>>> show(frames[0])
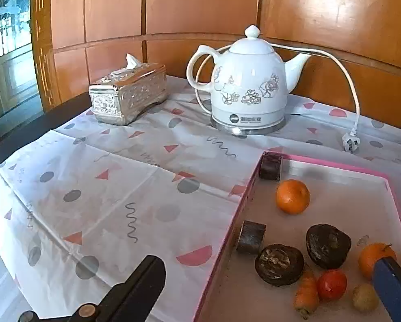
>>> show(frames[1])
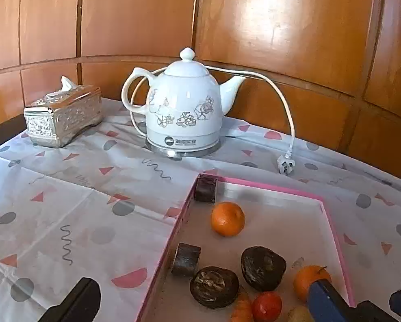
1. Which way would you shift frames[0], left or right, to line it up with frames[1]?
left
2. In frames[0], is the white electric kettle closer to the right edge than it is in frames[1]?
yes
